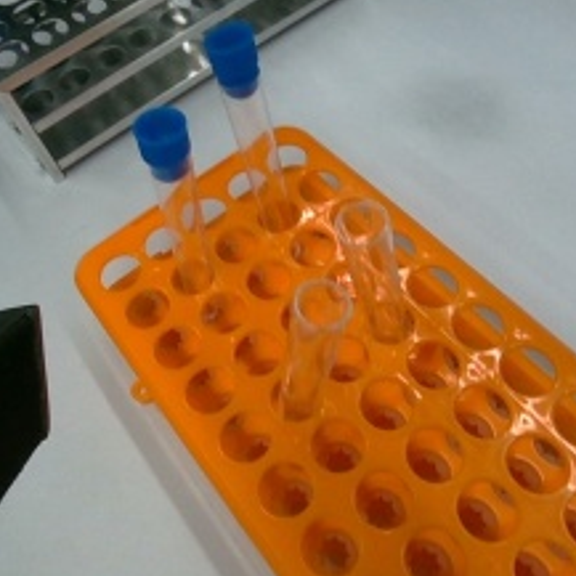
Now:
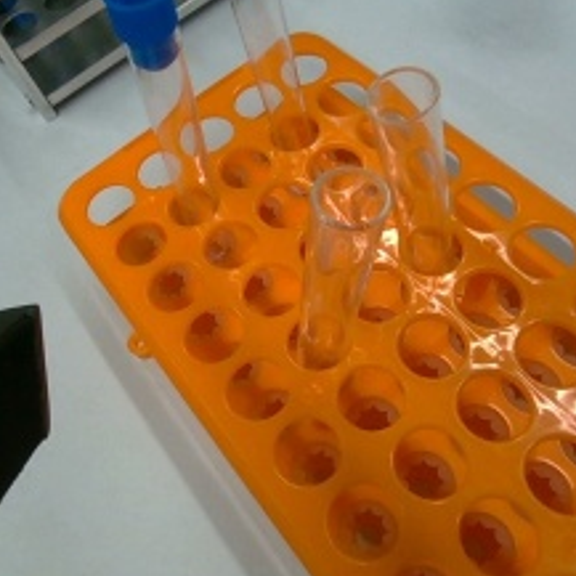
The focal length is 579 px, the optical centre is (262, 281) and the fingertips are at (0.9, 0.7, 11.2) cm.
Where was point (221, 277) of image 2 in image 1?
[216, 340]
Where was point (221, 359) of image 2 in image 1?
[215, 411]
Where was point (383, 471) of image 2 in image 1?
[346, 505]
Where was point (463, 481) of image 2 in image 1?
[410, 514]
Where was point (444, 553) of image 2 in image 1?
[394, 573]
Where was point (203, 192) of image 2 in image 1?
[201, 265]
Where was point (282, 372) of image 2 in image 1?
[265, 421]
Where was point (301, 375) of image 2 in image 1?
[281, 425]
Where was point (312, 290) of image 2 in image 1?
[292, 356]
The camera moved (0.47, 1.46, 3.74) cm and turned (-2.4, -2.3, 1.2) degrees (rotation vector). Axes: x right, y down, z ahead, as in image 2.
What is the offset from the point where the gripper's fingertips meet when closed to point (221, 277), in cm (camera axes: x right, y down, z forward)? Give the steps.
Match in image 1: (216, 340)
Lens distortion: small
Corrected for the turn = (216, 340) rotated by (2.4, 2.3, -1.2) degrees = (240, 316)
Disparity in y = 316 - 277 = 39 px
Pixels from centre = 316 - 281 = 35 px
Depth = (focal length * move down - pixels from centre * move ahead) / disparity = (579 * 1.46 - 35 * 3.74) / 39 = (845.34 - 130.9) / 39 = 714.44 / 39 = 18.3 cm
Right of the camera = (x - centre x) * depth / focal length = (221 - 262) * 18.3 / 579 = -1.3 cm
Down from the camera = (y - centre y) * depth / focal length = (277 - 281) * 18.3 / 579 = -0.1 cm
Offset = (right, down, depth) - fingertips = (-1.3, -0.1, 18.3) - (0.9, 0.7, 11.2) = (-2.2, -0.8, 7.1) cm
If I closed now, would that point be between the fingertips? no
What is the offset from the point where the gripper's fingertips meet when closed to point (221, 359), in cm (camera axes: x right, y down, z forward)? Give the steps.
Match in image 1: (215, 411)
Lens distortion: small
Corrected for the turn = (215, 411) rotated by (2.4, 2.3, -1.2) degrees = (241, 386)
Disparity in y = 386 - 359 = 27 px
Pixels from centre = 386 - 281 = 105 px
Depth = (focal length * move down - pixels from centre * move ahead) / disparity = (579 * 1.46 - 105 * 3.74) / 27 = (845.34 - 392.7) / 27 = 452.64 / 27 = 16.8 cm
Right of the camera = (x - centre x) * depth / focal length = (221 - 262) * 16.8 / 579 = -1.2 cm
Down from the camera = (y - centre y) * depth / focal length = (359 - 281) * 16.8 / 579 = 2.3 cm
Offset = (right, down, depth) - fingertips = (-1.2, 2.3, 16.8) - (0.9, 0.7, 11.2) = (-2.1, 1.6, 5.6) cm
If I closed now, would that point be between the fingertips? no
